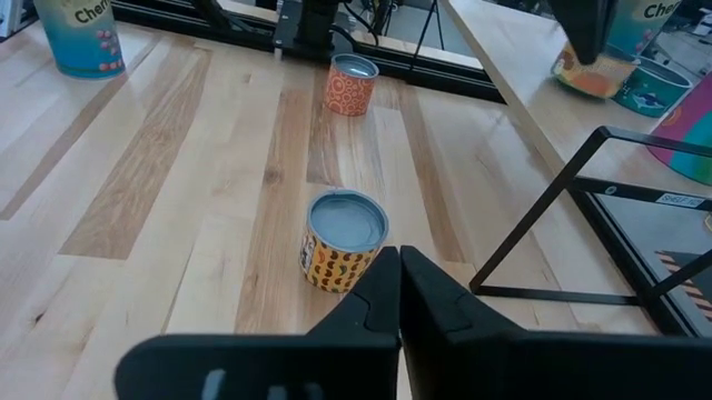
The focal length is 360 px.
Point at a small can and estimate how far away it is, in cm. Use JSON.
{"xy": [347, 220], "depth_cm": 28.8}
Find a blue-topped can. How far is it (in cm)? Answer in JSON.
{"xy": [78, 20], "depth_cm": 37.0}
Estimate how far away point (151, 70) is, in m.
0.456
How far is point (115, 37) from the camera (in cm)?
40.9
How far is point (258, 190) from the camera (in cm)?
35.8
